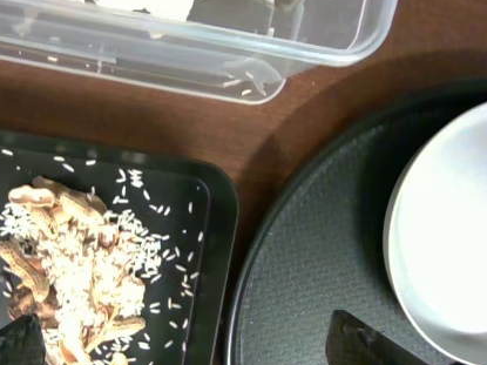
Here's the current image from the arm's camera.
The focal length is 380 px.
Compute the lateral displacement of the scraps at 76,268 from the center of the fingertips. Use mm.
67 millimeters left

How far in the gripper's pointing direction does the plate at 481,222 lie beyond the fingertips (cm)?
16.6 centimeters

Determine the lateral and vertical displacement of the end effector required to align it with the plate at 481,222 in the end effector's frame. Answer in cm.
21.2 centimeters right, 6.3 centimeters down

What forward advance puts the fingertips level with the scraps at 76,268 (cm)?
11.9 centimeters

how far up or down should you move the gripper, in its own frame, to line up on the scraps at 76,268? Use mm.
68 millimeters down

